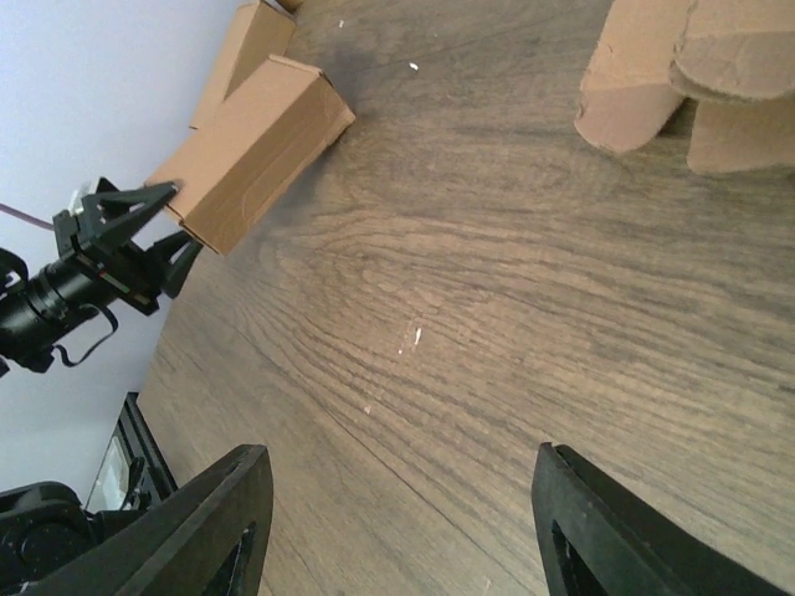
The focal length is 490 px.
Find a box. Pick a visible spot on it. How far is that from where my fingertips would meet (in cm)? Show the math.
Where the fingertips would meet: pixel (403, 472), depth ≈ 9.5 cm
Box: pixel (286, 114), depth ≈ 41.4 cm
Ahead = object depth − fingertip depth = 41.4 − 9.5 = 31.9 cm
Right of the fingertips ≈ -9.5 cm
Down from the fingertips ≈ -19.2 cm
Straight-line distance = √(ahead² + right² + down²) = √(31.9² + (-9.5)² + (-19.2)²) = 38.4 cm
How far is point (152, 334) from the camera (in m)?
0.74
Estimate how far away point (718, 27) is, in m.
0.21
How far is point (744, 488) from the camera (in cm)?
17.2
